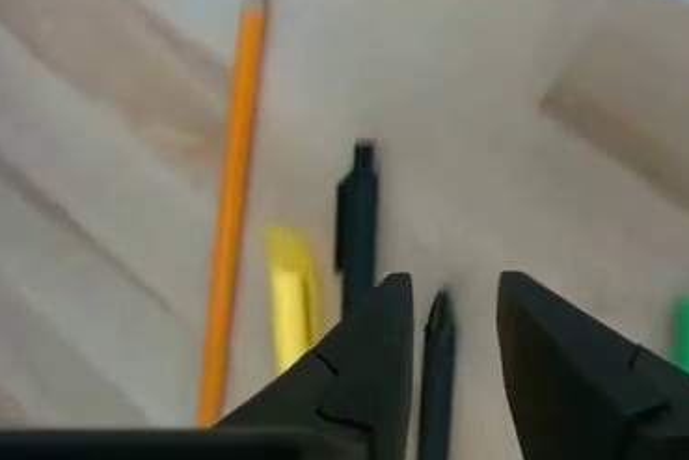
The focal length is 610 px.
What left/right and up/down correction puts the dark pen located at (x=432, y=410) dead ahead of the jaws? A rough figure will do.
Left 0 cm, then down 7 cm.
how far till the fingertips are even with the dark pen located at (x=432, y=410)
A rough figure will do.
5 cm.
